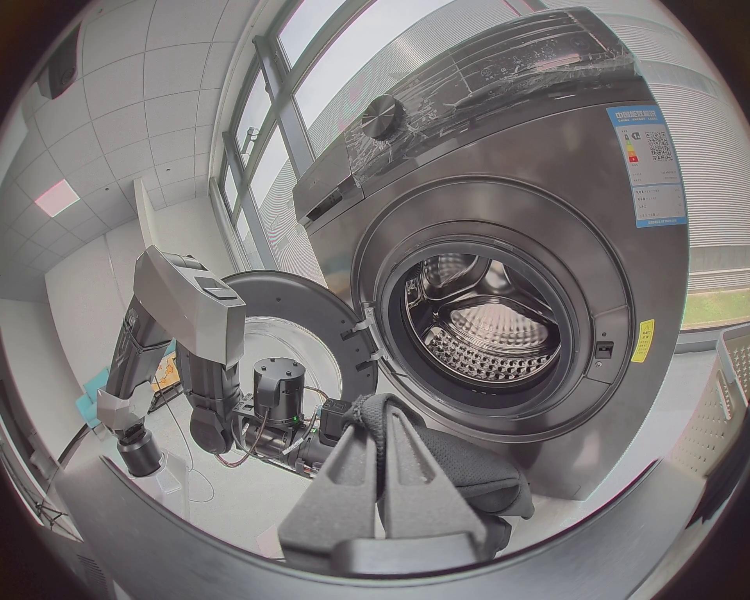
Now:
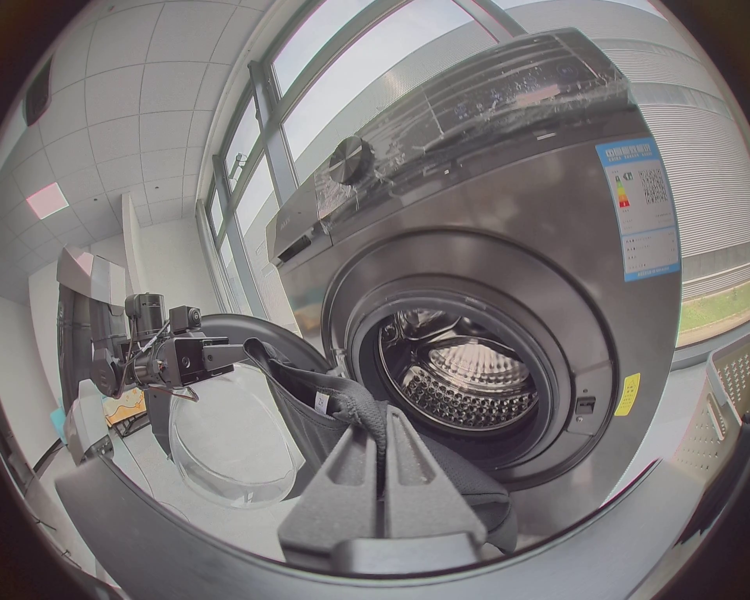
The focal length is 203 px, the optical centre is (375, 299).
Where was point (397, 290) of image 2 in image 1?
[428, 237]
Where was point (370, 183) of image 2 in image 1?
[403, 137]
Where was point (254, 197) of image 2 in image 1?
[268, 169]
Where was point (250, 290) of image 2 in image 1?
[268, 262]
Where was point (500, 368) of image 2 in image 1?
[519, 331]
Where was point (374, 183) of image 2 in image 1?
[407, 136]
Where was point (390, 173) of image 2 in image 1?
[422, 127]
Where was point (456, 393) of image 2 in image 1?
[475, 353]
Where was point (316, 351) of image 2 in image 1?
[345, 304]
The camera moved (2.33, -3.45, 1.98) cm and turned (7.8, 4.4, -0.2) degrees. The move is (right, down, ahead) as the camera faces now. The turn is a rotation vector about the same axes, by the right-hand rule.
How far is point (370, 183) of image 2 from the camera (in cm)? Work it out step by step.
Match in image 1: (403, 137)
Lens distortion: too large to triangulate
Depth ≈ 20.6 cm
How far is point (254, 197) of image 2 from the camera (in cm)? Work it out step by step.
Match in image 1: (268, 169)
Lens distortion: too large to triangulate
Depth ≈ 175.8 cm
